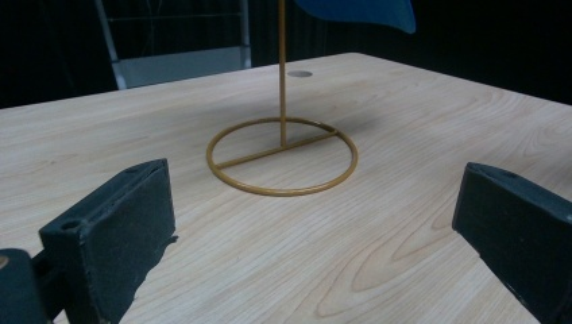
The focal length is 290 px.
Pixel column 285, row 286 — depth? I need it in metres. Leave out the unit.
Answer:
0.175
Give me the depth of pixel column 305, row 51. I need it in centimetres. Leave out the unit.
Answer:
262.7
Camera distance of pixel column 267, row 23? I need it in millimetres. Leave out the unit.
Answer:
2282
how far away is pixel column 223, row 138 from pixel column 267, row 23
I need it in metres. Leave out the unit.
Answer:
2.213
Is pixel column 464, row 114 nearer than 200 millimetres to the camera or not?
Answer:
nope
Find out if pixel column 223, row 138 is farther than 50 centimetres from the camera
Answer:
nope
